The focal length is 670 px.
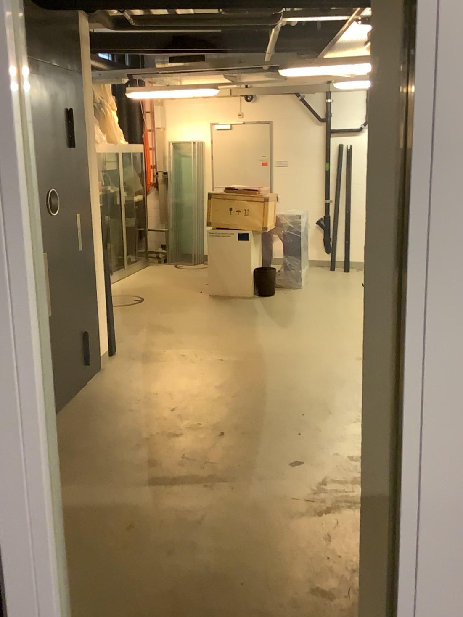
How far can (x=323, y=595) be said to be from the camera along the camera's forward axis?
2.91m

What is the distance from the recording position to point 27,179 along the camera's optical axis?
70 cm

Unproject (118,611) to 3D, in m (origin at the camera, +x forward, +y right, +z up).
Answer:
(2.88, -0.47, -1.27)

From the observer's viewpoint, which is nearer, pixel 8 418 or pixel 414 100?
pixel 414 100

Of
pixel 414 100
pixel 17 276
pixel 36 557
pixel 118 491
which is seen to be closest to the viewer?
pixel 414 100

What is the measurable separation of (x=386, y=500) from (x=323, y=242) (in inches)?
63.4

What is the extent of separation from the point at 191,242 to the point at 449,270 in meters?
0.89

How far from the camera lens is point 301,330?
2.93 metres

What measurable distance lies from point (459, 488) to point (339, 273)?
2.27 m

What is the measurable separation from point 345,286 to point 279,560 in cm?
131

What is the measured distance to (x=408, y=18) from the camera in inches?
25.2

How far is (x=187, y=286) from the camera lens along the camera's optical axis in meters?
1.71

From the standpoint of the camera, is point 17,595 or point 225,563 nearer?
point 17,595

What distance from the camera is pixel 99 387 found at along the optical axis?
2882mm

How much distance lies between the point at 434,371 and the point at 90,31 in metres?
2.43

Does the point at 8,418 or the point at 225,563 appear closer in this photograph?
the point at 8,418

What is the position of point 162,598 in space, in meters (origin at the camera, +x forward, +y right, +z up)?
(2.94, -0.29, -1.24)

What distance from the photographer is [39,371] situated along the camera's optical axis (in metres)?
0.75

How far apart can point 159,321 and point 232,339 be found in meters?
0.20

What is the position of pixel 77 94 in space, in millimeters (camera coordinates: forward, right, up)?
(2680, -617, 860)

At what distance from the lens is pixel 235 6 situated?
2.64 meters

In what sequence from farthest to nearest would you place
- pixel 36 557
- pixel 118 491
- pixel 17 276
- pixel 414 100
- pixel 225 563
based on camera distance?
pixel 118 491 > pixel 225 563 > pixel 36 557 > pixel 17 276 > pixel 414 100

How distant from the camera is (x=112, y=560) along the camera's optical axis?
10.6ft
